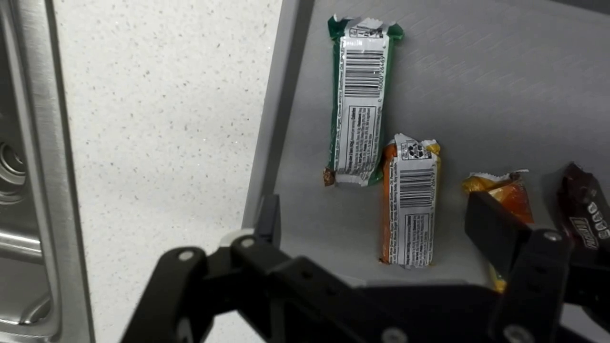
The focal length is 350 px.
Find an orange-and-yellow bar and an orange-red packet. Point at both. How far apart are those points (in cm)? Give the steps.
Orange-and-yellow bar: pixel (413, 204), depth: about 27.2 cm
Orange-red packet: pixel (517, 200), depth: about 26.4 cm
Offset across the image: about 7.7 cm
Depth offset = 27.2 - 26.4 = 0.8 cm
Total distance = sqrt(offset across the image^2 + depth offset^2) = sqrt(7.7^2 + 0.8^2) = 7.7 cm
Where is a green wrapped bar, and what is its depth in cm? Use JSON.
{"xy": [360, 110], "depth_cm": 26.3}
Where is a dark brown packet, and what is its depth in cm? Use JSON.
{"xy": [584, 204], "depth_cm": 25.7}
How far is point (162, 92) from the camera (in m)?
0.288
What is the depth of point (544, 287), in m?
0.082
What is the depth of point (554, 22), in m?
0.239
